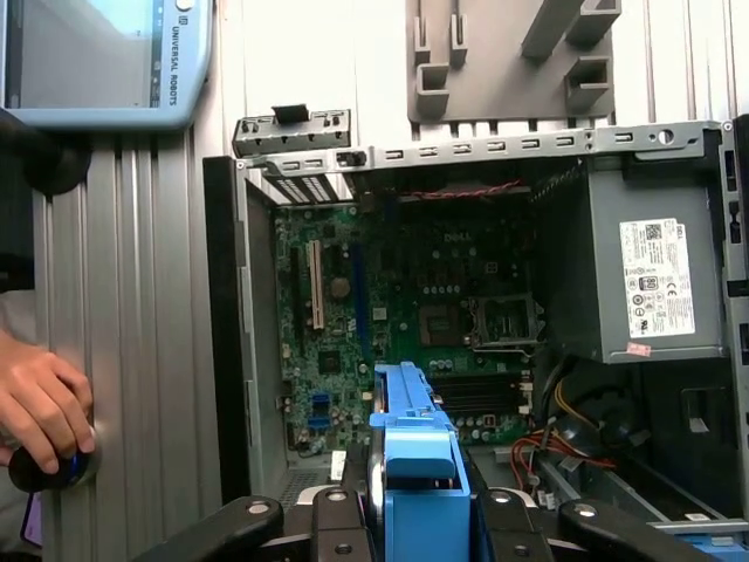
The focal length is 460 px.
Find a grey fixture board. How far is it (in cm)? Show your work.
Pixel: (487, 59)
Endpoints: (407, 62), (612, 62)
Apparent size = 612 - 407 = 205 px
Physical size ~ 19.3 cm
Depth = focal length * physical size / apparent size = 460 * 19.3 / 205 = 43.3 cm
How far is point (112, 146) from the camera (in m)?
0.49
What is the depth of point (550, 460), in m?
0.42
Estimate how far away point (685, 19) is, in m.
0.47
